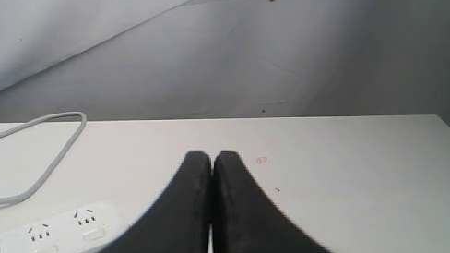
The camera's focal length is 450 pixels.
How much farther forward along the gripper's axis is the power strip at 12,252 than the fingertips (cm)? The axial distance from the jaws to the power strip at 12,252 is 21.9 cm.
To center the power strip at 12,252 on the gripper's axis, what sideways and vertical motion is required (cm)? To line the gripper up with the power strip at 12,252 in its own frame, it should move 16.5 cm left and 20.5 cm down.
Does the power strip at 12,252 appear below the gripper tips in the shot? Yes.
